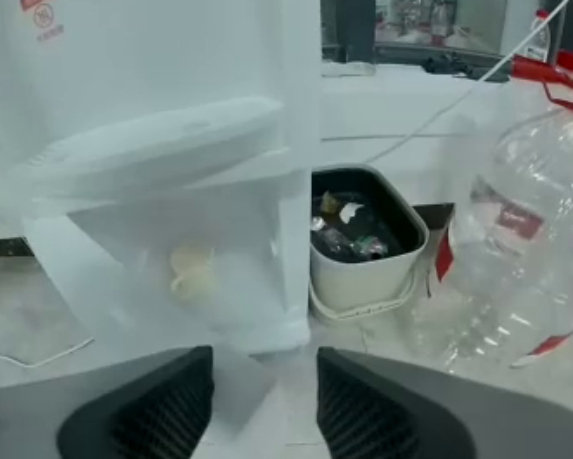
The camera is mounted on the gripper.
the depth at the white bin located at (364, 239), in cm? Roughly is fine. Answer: I'd say 48 cm.
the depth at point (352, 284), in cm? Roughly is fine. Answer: I'd say 40 cm.
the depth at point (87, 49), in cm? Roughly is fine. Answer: I'd say 14 cm.
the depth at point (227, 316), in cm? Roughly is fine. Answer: I'd say 47 cm.
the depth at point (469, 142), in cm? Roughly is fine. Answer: I'd say 50 cm.
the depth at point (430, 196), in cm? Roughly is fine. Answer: I'd say 63 cm.
